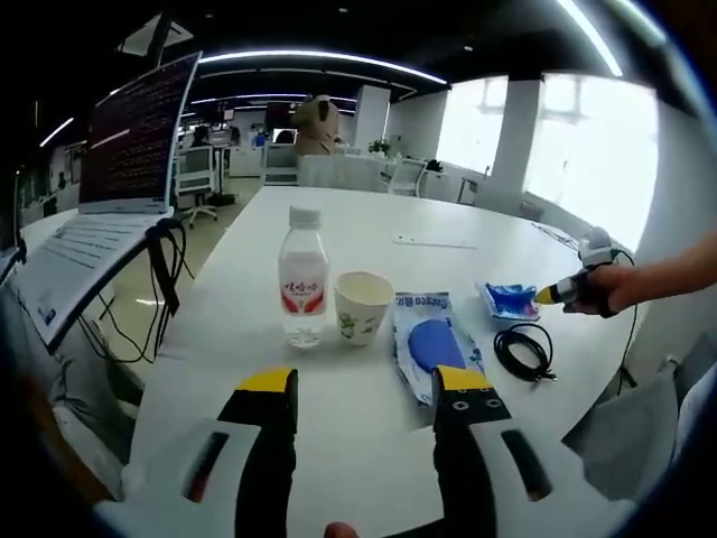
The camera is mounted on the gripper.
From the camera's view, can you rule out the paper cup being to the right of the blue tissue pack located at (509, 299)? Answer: yes
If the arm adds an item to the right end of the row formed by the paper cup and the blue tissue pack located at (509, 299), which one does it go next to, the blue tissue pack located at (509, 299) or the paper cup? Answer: the blue tissue pack
